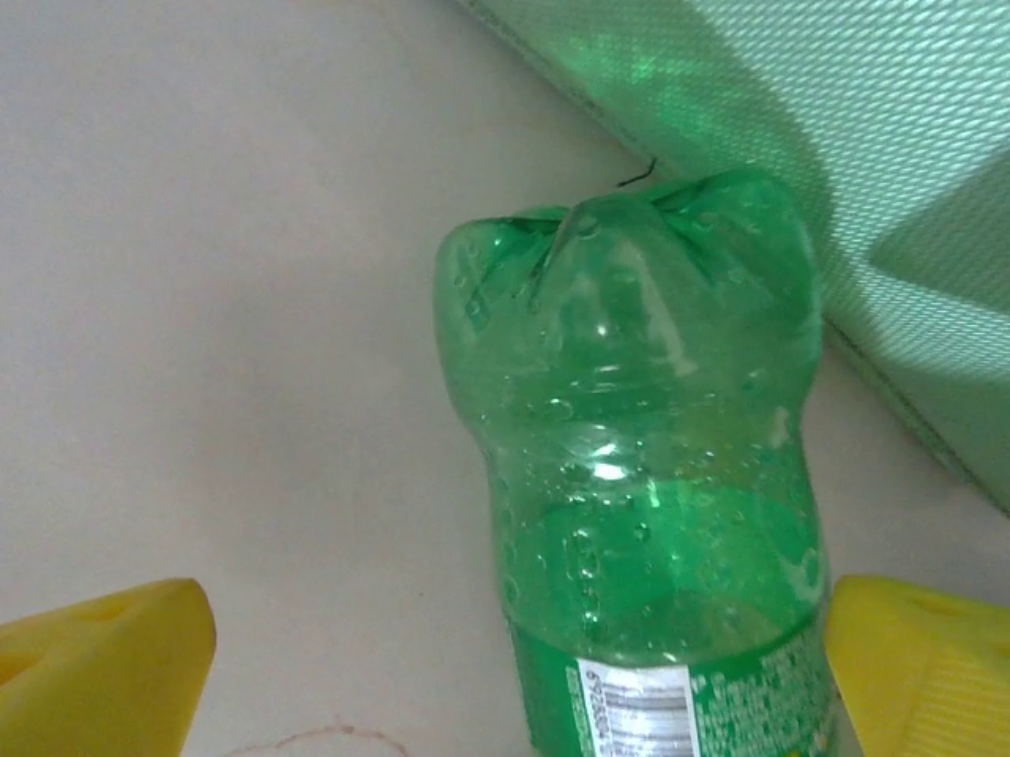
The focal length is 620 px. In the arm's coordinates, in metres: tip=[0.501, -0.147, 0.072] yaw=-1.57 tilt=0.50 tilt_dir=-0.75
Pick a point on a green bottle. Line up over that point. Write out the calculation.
Green bottle: pixel (647, 473)
Where the gripper would land: (442, 517)
Offset right in the picture ≈ 0.021 m
Offset up in the picture ≈ 0.020 m
Picture right, in the arm's axes = (cos(yaw), sin(yaw)) = (cos(-1.57), sin(-1.57)) = (0.001, -1.000)
Picture up, in the arm's axes = (-sin(yaw), cos(yaw)) = (1.000, 0.001)
Move = offset right × picture right + offset up × picture up = 0.021 × (0.001, -1.000) + 0.020 × (1.000, 0.001) = (0.020, -0.021) m
New position = tip + move = (0.501, -0.147) + (0.020, -0.021) = (0.521, -0.168) m
Length of the move = √(0.020² + (-0.021)²) = 0.029 m
Lined up already (within 0.02 m)? 0.029 ≥ 0.02, so no
